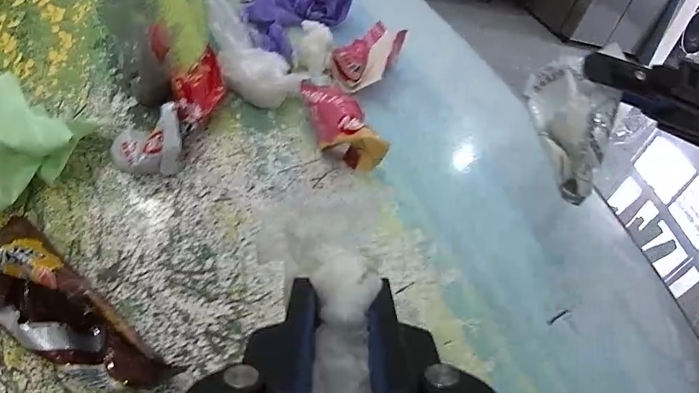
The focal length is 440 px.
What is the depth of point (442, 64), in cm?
39.8
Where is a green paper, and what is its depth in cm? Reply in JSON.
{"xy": [29, 143], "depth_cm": 17.5}
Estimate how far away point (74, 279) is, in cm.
14.9
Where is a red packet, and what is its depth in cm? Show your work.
Position in the image: (338, 117)
Endpoints: (318, 140), (360, 108)
Size in pixels = sqrt((360 - 318)**2 + (140 - 108)**2) = 53 px
Actual size ~ 3.1 cm
Depth = focal length * actual size / size in pixels = 440 * 3.1 / 53 = 25.7 cm
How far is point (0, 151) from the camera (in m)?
0.168
